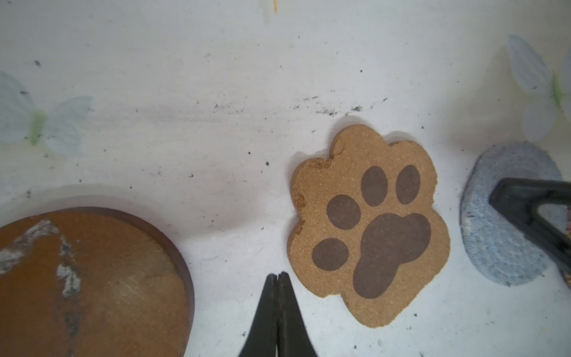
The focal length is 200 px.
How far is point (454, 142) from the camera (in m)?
0.152
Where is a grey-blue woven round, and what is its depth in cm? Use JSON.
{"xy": [507, 235], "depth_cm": 15.7}
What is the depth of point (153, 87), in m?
0.111
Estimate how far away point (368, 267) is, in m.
0.134
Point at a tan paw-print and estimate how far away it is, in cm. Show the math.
Position in the image: (367, 222)
Endpoints: (305, 286), (428, 156)
Size in the image = √((428 − 305)² + (286 − 156)²) = 179 px
True size ≈ 11.9 cm
Distance = focal length × true size / size in the image = 200 × 11.9 / 179 = 13.3 cm
